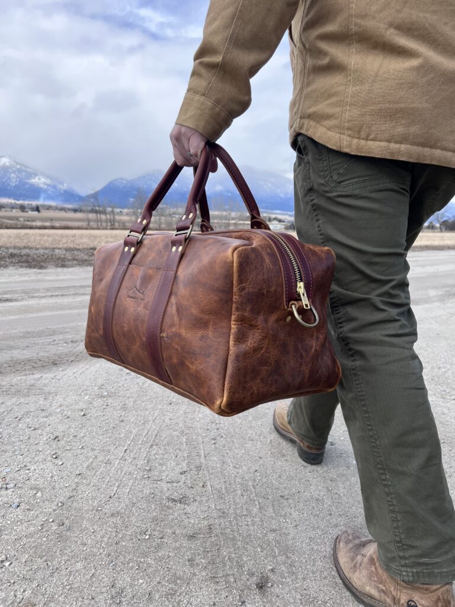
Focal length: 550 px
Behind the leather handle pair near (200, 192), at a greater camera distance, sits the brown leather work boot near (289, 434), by 39.2 cm.
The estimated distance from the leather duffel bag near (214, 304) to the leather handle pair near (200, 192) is 25.9 cm.
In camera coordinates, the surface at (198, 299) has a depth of 91.3 cm.
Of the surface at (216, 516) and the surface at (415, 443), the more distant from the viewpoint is the surface at (216, 516).
